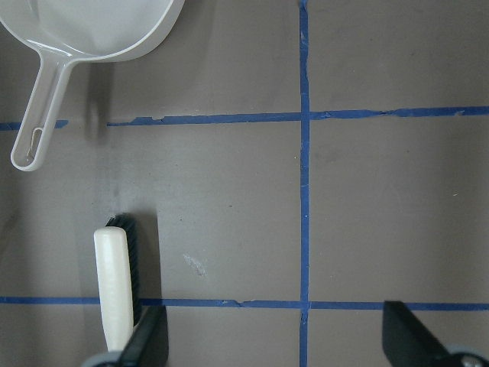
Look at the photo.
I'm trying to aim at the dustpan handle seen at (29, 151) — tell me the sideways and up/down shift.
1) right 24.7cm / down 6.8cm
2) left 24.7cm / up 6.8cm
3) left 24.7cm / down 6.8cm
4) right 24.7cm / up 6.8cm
2)
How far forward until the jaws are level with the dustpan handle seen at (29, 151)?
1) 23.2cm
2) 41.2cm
1)
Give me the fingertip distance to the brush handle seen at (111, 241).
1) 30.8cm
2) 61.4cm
1)
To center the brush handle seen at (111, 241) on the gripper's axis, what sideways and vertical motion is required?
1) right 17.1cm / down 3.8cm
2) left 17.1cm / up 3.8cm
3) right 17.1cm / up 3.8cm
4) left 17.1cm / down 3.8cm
4)
